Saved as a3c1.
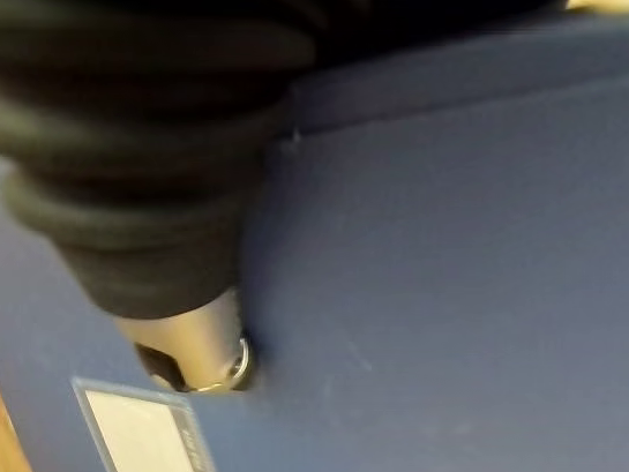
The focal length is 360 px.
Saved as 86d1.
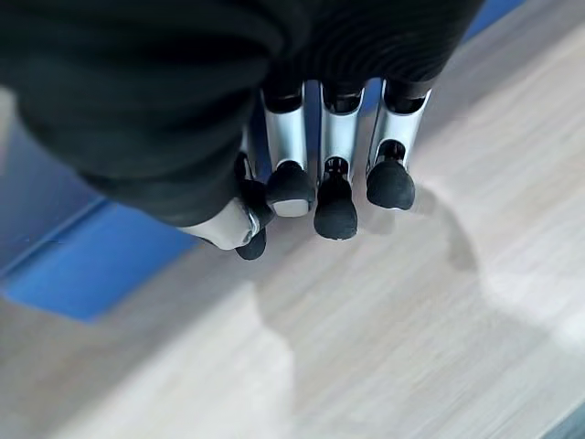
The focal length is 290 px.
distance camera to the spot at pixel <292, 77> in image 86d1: 8.5 cm
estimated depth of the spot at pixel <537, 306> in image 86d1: 11.9 cm
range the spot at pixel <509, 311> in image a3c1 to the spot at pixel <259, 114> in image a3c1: 8.8 cm
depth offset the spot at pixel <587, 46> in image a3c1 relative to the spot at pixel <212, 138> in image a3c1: 2.2 cm
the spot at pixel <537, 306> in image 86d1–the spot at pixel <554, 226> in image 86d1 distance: 3.9 cm
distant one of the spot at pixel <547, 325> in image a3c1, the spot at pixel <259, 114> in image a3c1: the spot at pixel <547, 325> in image a3c1
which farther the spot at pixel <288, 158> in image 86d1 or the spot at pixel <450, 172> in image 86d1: the spot at pixel <450, 172> in image 86d1
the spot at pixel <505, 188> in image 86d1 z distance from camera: 14.1 cm
